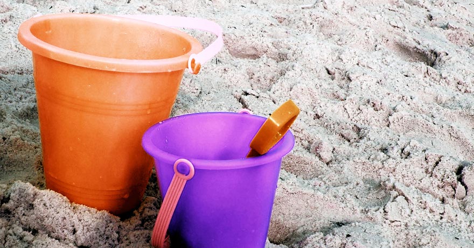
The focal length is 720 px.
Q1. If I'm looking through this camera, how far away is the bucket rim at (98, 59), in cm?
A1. Maybe 77.8 cm.

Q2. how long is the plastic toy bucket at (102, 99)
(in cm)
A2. About 22.5 cm, I think.

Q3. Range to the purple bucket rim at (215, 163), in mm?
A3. The camera is 739 mm from the purple bucket rim at (215, 163).

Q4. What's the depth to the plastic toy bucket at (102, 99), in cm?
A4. Its depth is about 80.9 cm.

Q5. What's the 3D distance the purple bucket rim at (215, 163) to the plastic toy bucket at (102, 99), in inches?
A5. Close to 6.4 in.

